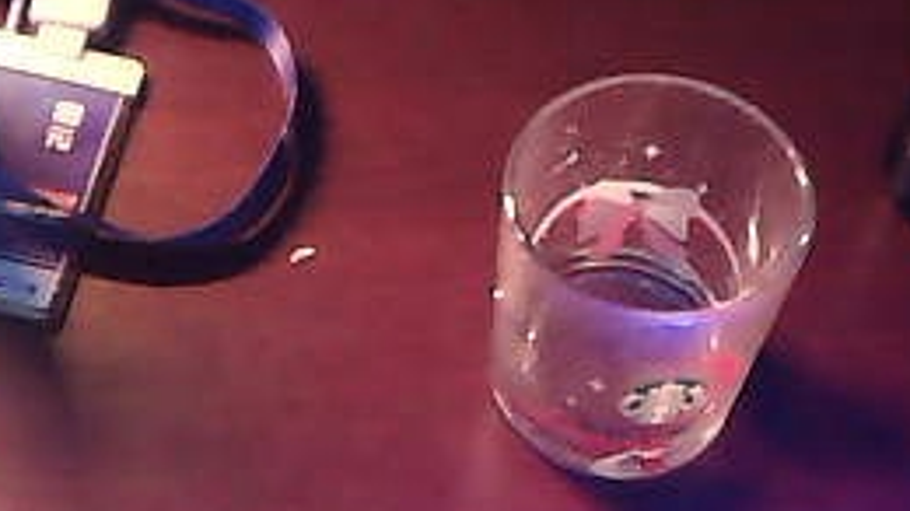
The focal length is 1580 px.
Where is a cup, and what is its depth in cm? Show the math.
Pixel: (659, 208)
Edges: (541, 452), (712, 87)
Apparent size = sqrt((712 - 541)**2 + (452 - 87)**2) = 403 px
Real size ~ 11.2 cm
Depth = focal length * real size / apparent size = 1580 * 11.2 / 403 = 43.9 cm
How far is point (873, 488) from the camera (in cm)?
46.5
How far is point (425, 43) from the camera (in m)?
0.542
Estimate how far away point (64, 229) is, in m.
0.494
